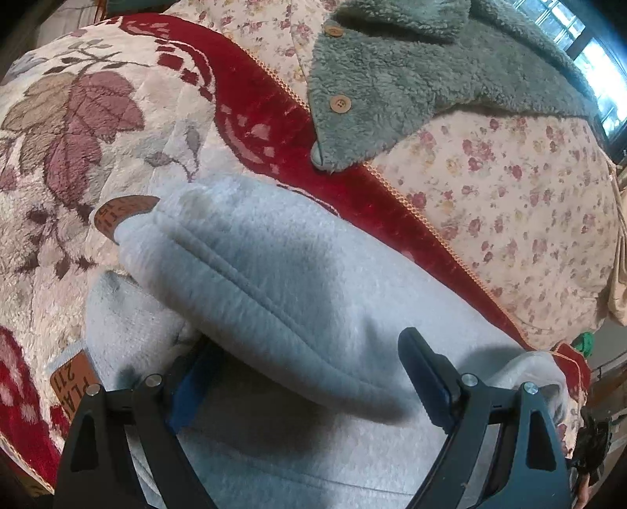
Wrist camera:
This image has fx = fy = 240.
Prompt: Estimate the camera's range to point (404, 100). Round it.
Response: I'd estimate 24 centimetres.

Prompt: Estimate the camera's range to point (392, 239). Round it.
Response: I'd estimate 33 centimetres.

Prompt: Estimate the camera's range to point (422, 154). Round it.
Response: I'd estimate 30 centimetres.

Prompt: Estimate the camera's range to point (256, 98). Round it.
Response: I'd estimate 26 centimetres.

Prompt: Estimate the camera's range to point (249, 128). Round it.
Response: I'd estimate 26 centimetres.

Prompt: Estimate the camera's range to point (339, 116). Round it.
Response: I'd estimate 27 centimetres.

